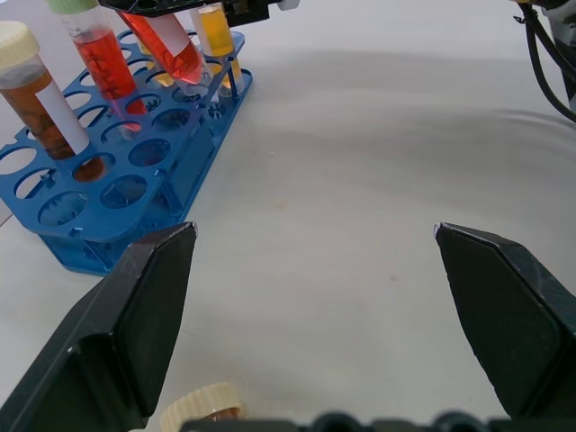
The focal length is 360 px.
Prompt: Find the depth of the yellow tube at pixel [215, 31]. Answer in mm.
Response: 296 millimetres

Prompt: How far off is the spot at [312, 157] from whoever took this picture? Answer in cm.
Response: 28.2 centimetres

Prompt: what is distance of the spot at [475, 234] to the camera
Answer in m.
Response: 0.086 metres

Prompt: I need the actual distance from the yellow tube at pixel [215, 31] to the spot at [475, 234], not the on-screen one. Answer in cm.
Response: 28.5 centimetres

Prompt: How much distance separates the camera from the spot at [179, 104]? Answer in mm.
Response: 266 millimetres

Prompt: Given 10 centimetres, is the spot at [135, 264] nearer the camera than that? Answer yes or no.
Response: yes

